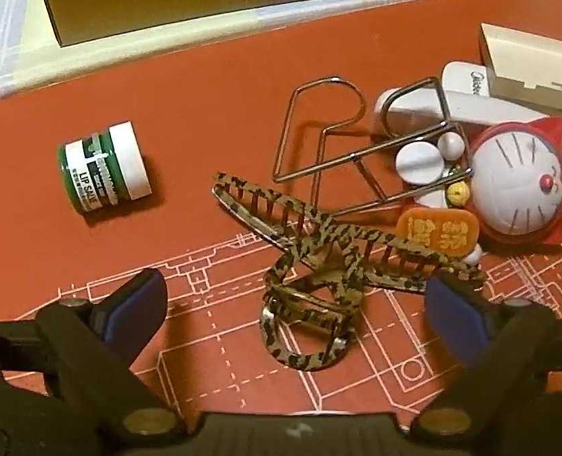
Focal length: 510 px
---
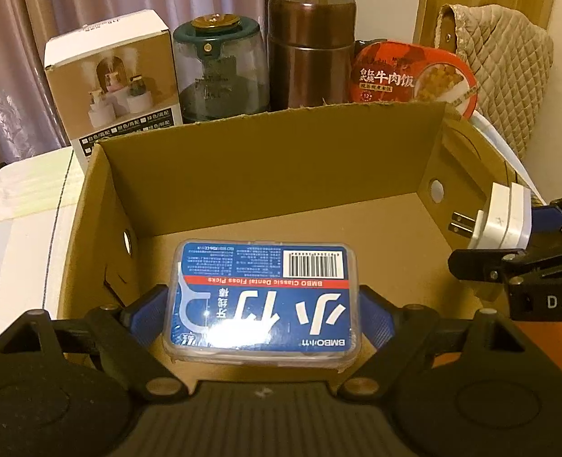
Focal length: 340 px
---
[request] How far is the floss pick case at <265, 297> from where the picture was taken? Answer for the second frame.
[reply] Maybe 13.3 cm.
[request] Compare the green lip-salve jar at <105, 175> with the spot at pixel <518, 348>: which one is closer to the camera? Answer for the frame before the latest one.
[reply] Should be the spot at pixel <518, 348>.
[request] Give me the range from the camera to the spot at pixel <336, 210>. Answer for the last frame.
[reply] The spot at pixel <336, 210> sits about 36.8 cm away.
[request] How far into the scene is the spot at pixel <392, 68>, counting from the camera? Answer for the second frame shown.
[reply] Close to 42.5 cm.
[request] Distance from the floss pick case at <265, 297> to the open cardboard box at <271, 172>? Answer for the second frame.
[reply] Around 19.3 cm.
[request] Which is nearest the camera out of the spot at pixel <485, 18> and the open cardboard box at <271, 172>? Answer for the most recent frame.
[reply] The open cardboard box at <271, 172> is in front.
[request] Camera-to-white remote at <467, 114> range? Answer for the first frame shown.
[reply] Roughly 18.8 cm from the viewpoint.
